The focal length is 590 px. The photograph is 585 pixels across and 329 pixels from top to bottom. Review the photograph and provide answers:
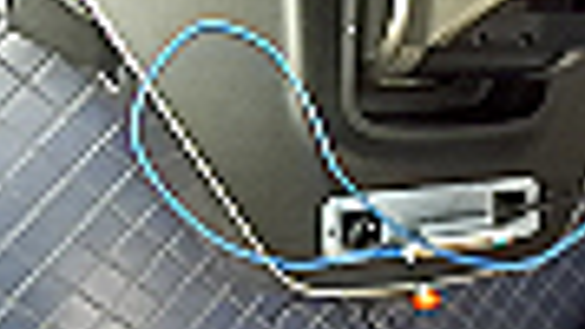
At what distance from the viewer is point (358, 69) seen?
1.465ft

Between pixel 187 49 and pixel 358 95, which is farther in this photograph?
pixel 358 95

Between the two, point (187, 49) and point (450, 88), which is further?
point (450, 88)

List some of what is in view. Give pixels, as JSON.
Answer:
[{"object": "blue cable", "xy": [226, 23]}]

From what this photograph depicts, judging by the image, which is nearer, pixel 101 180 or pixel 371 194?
pixel 371 194

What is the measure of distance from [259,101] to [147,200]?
356 millimetres

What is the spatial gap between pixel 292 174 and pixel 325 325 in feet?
1.582

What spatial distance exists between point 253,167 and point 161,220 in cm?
35.2

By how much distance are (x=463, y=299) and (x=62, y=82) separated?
0.681m

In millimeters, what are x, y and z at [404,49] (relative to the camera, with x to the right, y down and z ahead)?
(76, -78, 395)

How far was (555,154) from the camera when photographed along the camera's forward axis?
55.0 centimetres

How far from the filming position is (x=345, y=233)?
0.465 metres

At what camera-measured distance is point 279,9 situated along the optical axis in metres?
0.434

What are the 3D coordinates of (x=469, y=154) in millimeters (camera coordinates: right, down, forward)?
(154, -9, 509)

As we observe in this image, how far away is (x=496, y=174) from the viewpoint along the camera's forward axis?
52.6 cm

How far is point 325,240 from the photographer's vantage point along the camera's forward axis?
459 millimetres

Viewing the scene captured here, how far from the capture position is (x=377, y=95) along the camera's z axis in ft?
1.643

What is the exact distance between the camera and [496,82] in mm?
544
